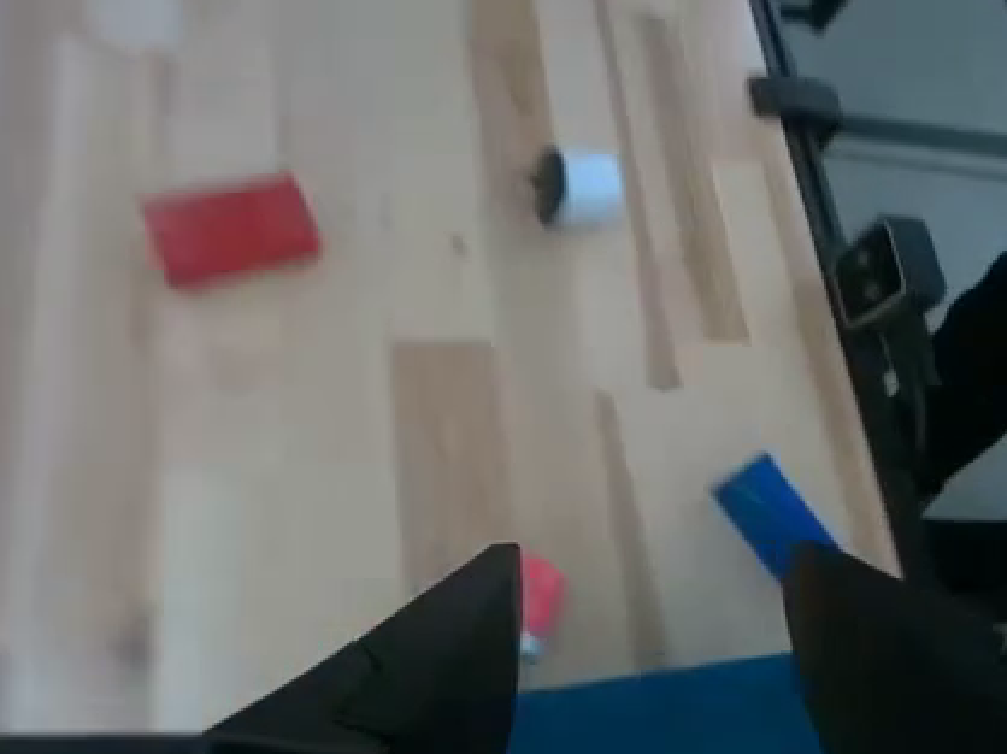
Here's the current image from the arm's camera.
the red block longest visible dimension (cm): 6.1
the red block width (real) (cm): 3.6
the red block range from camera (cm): 31.6
